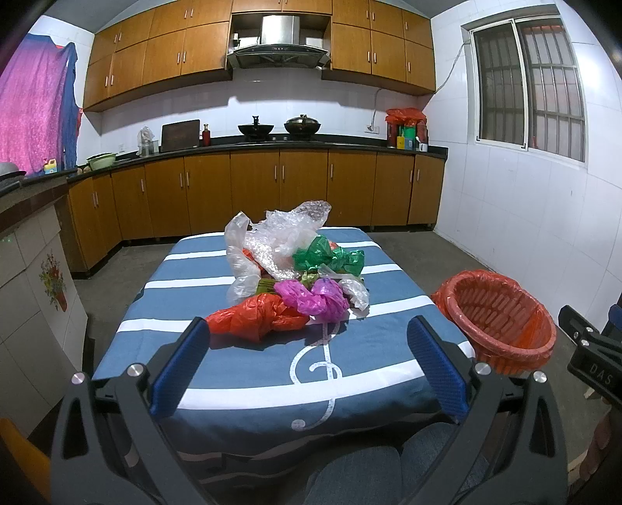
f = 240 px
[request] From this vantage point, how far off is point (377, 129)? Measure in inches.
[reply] It's about 86.0 inches away.
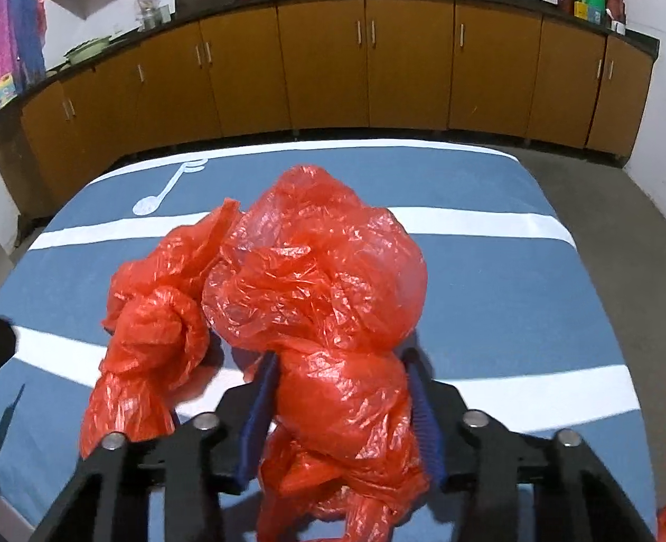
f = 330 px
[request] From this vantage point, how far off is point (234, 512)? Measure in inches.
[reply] It's about 3.9 inches away.
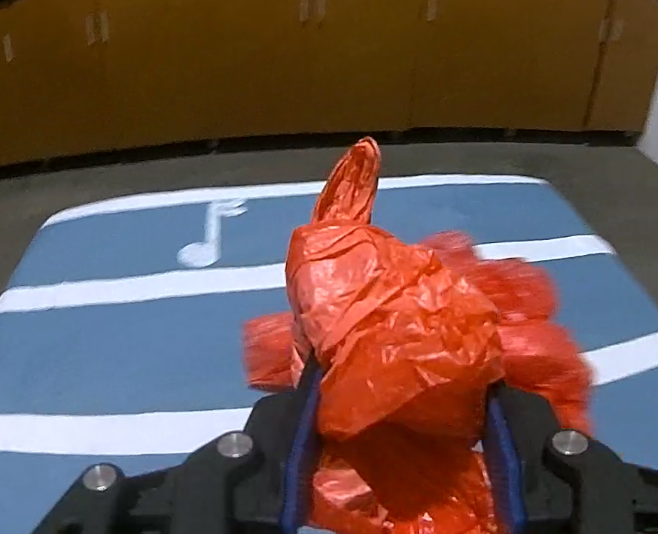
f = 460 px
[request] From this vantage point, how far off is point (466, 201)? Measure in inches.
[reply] It's about 16.8 inches away.
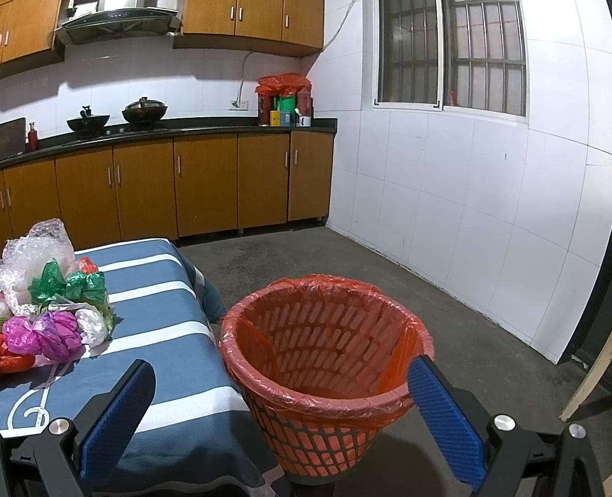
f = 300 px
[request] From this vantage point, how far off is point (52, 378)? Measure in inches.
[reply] It's about 9.1 inches away.
